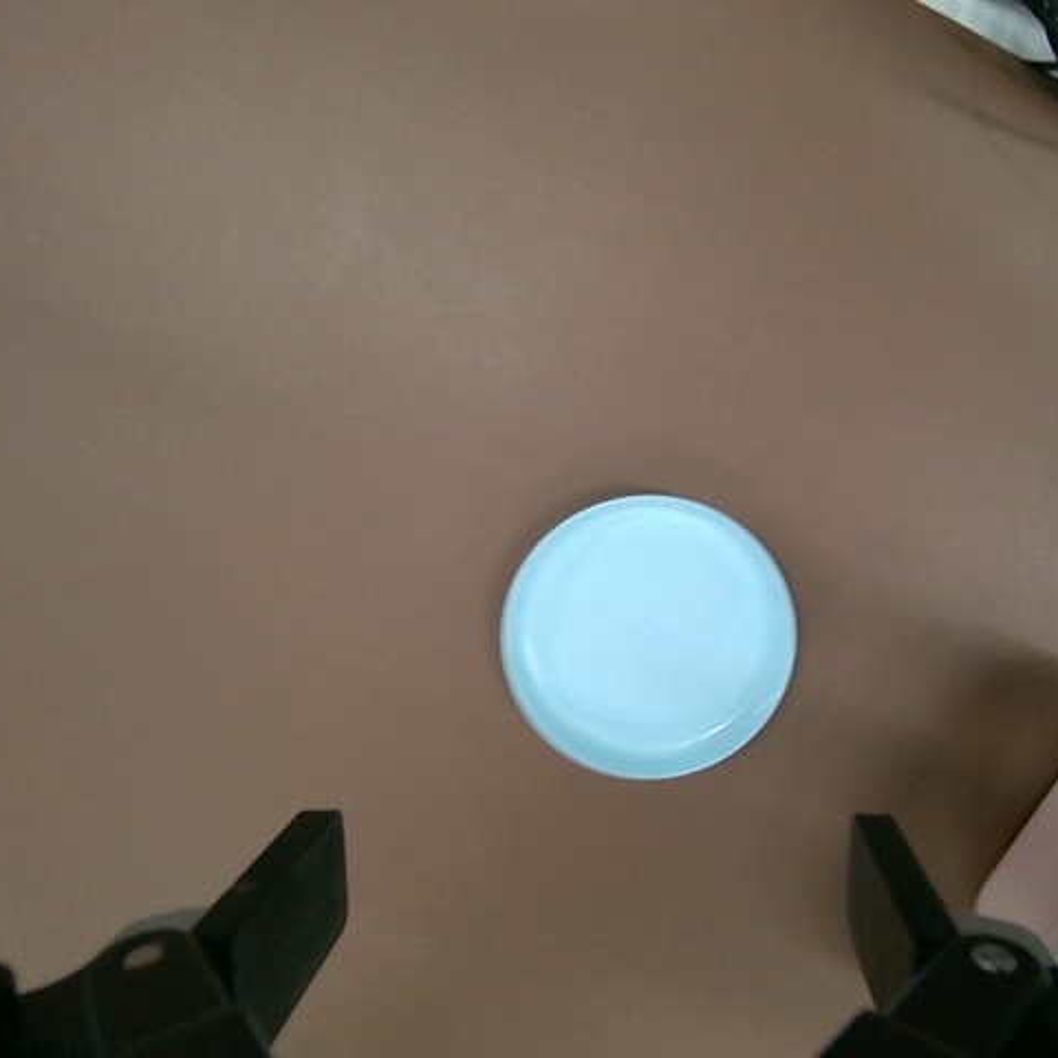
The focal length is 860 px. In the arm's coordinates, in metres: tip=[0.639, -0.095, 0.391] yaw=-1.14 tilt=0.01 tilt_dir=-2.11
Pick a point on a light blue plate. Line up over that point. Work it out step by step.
Light blue plate: pixel (651, 611)
Spot straight below the gripper: (631, 575)
Error right in the picture ≈ 0.013 m
Error up in the picture ≈ -0.024 m
Picture right, in the arm's axes = (cos(yaw), sin(yaw)) = (cos(-1.14), sin(-1.14)) = (0.418, -0.909)
Picture up, in the arm's axes = (-sin(yaw), cos(yaw)) = (0.909, 0.418)
Move = error right × picture right + error up × picture up = 0.013 × (0.418, -0.909) + (-0.024) × (0.909, 0.418) = (-0.016, -0.022) m
Target = tip + move = (0.639, -0.095) + (-0.016, -0.022) = (0.623, -0.117) m
Length of the move = √((-0.016)² + (-0.022)²) = 0.027 m
Lined up before moving (within 0.02 m)? 0.027 ≥ 0.02, so no
